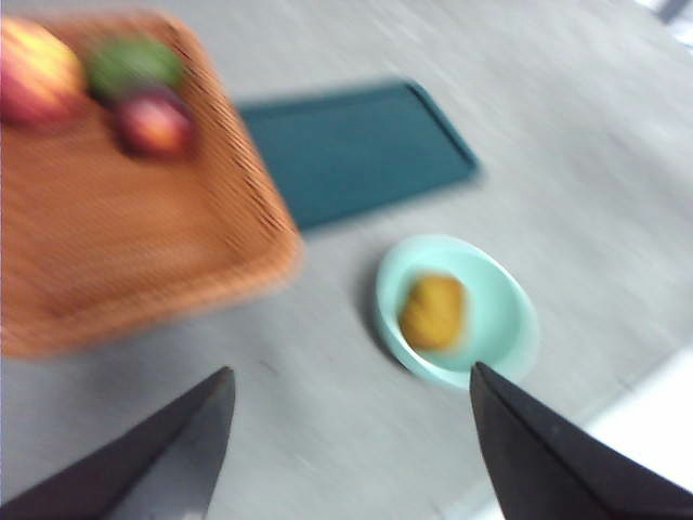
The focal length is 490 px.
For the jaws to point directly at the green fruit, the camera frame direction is up.
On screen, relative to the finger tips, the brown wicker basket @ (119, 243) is higher.
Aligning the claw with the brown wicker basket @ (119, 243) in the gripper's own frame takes 17.5 centimetres left and 4.5 centimetres down.
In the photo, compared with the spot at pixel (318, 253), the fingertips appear lower.
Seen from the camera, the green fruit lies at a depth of 39.3 centimetres.
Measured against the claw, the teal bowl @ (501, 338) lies right.
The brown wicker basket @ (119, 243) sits 30.2 centimetres from the gripper's fingertips.
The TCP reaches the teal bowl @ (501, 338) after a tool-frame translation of 11.6 centimetres right, 12.4 centimetres down and 24.1 centimetres forward.
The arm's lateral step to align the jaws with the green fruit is 18.1 centimetres left.
